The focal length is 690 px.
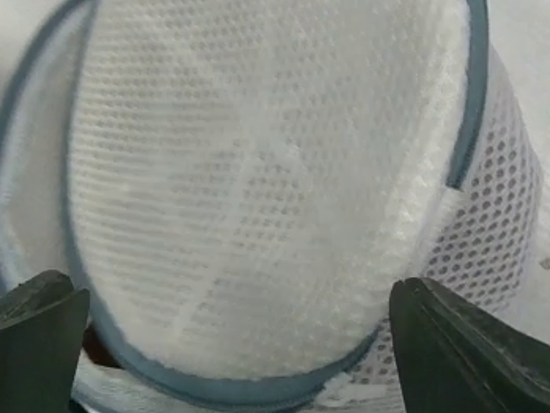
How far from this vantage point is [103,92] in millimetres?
211

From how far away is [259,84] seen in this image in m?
0.19

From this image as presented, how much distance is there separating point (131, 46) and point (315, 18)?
0.198ft

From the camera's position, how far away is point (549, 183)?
0.30 meters

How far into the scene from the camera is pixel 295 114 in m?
0.18

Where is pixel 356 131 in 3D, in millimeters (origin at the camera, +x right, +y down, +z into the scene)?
(20, -19, 172)

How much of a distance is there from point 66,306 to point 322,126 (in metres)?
0.08

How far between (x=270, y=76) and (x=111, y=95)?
0.05 meters

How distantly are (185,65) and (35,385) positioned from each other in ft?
0.37

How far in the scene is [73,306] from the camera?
0.461ft

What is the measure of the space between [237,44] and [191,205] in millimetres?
47

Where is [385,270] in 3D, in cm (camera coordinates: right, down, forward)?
(2.6, 1.5, 16.1)

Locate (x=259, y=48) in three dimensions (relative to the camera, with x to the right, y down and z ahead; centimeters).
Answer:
(-0.5, -4.4, 18.9)

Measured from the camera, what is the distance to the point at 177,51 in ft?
0.66

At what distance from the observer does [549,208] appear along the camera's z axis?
29.6cm

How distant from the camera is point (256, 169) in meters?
0.19

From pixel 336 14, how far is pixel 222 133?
44 millimetres

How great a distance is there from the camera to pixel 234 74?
19.2 cm
